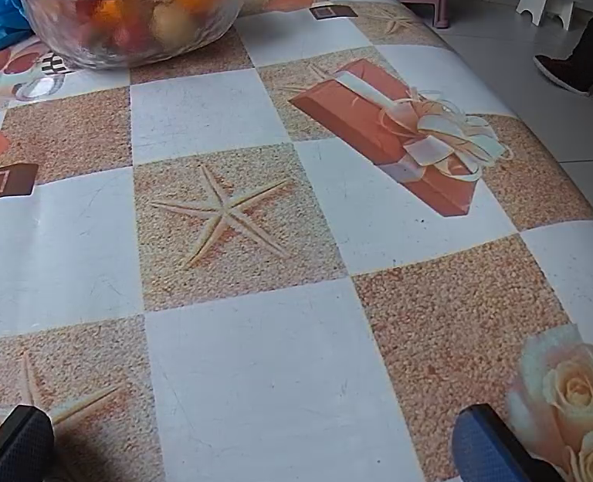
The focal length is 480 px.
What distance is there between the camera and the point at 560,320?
5.27 inches

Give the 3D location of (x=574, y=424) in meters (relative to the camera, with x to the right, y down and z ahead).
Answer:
(0.081, 0.050, 0.112)

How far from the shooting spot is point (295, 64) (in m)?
0.23

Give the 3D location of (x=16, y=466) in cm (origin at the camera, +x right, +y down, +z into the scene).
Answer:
(-5.9, 4.7, 7.9)

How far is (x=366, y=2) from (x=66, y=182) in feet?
0.73

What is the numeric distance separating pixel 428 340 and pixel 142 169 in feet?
0.38

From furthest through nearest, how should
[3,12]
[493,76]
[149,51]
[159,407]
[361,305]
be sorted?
[493,76] > [3,12] > [149,51] > [361,305] > [159,407]

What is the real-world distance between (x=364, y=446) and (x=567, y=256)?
10.1 centimetres

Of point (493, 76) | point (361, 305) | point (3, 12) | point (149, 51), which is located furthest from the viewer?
point (493, 76)

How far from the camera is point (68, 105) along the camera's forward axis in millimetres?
201

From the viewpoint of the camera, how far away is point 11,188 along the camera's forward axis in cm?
16.1

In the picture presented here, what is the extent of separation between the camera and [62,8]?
6.99 inches

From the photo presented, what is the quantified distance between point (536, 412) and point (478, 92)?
0.521ft

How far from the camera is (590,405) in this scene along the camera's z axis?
0.12 meters

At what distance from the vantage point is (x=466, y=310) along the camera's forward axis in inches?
5.39

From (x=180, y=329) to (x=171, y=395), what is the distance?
20 mm

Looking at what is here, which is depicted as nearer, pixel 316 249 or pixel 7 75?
pixel 316 249

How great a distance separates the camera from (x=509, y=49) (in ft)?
5.28

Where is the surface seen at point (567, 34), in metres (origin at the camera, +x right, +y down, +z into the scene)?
(1.330, -1.017, 1.885)

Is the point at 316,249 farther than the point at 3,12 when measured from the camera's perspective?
No

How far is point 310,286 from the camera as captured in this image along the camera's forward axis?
0.14 metres

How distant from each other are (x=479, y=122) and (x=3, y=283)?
0.655 feet

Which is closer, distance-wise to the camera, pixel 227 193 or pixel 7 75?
pixel 227 193
